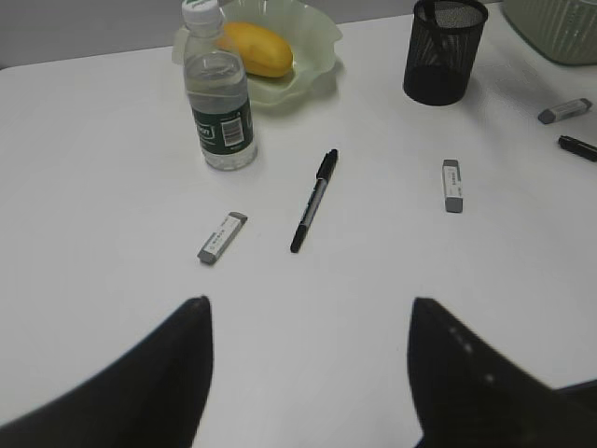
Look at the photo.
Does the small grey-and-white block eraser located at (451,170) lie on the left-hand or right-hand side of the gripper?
Right.
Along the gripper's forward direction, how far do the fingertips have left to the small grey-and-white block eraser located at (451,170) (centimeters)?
35 cm.
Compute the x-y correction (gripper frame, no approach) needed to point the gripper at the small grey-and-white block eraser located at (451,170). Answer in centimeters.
15 cm right, 6 cm down.
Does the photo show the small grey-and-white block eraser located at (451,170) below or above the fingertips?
Above.
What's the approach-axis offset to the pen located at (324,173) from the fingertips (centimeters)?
36 cm.
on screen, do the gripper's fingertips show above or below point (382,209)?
Below.
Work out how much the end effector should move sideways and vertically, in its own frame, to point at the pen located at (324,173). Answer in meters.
0.02 m right, 0.07 m down.
